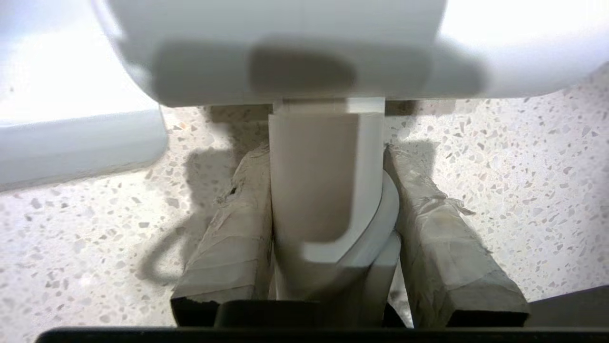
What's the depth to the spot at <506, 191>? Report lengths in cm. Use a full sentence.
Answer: The distance between the lens and the spot at <506, 191> is 16.9cm.
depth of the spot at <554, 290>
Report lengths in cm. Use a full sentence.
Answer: From the viewpoint of this photo, the spot at <554, 290> is 19.7cm away.
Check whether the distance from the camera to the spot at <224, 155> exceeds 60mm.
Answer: Yes
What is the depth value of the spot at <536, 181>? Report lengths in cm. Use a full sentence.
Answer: The spot at <536, 181> is at a depth of 16.9cm.
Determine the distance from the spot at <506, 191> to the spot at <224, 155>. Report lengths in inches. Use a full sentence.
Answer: The distance separating the spot at <506, 191> and the spot at <224, 155> is roughly 6.0in.
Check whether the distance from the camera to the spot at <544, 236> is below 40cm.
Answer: Yes
